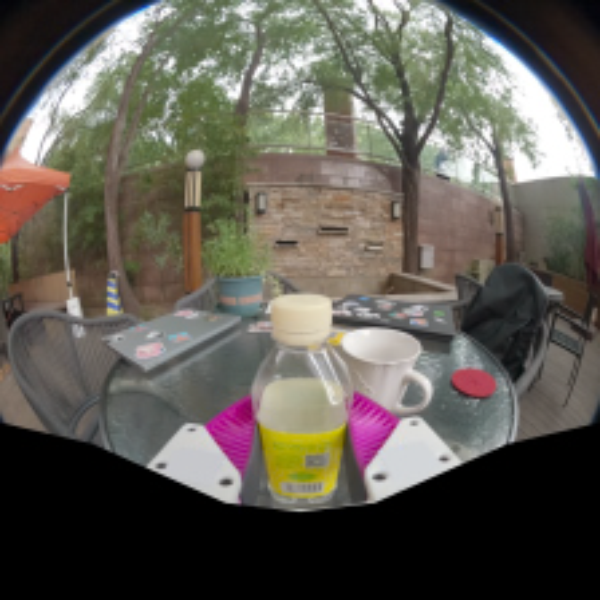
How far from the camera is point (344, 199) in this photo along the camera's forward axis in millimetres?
3342

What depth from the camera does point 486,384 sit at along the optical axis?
26.5cm

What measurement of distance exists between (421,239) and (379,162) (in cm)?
152.8

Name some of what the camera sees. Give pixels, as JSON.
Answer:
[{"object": "clear plastic bottle", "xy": [301, 403]}, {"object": "glass table", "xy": [135, 403]}]

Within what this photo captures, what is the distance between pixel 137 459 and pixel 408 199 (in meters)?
4.145

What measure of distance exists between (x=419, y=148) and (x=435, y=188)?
86.5cm

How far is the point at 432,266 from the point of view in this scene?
363.2cm

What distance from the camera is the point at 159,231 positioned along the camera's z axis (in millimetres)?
2175

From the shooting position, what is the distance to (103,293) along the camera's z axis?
251.5 cm

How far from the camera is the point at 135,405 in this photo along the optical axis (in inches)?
9.40

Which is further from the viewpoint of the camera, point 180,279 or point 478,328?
point 180,279

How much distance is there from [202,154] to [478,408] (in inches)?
116.26

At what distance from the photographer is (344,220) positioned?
3.410 m

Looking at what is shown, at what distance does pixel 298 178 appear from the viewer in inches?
126.67

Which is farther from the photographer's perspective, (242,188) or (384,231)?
(384,231)

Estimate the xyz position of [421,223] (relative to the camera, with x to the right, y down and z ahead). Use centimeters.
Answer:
(209.0, -130.3, 353.2)

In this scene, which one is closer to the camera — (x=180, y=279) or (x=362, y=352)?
(x=362, y=352)

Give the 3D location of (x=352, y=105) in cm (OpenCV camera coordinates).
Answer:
(89.6, -340.7, 296.9)
